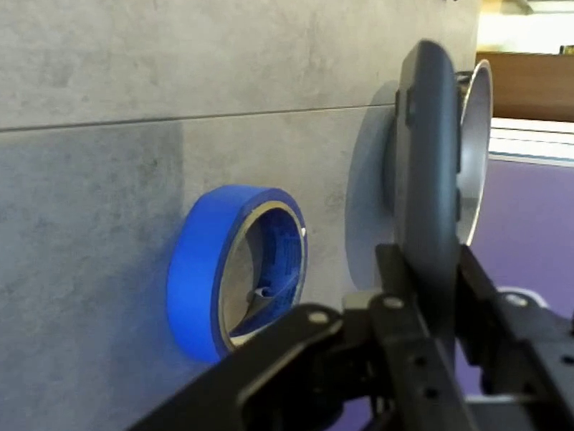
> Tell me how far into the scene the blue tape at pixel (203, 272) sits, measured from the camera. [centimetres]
about 23.4 centimetres
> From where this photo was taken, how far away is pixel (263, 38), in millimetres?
about 279 millimetres
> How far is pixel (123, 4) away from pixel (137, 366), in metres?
about 0.147 metres
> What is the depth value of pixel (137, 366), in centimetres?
about 23.3 centimetres
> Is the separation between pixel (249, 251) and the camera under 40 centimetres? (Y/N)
Y
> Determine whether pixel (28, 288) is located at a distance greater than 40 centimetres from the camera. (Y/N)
N
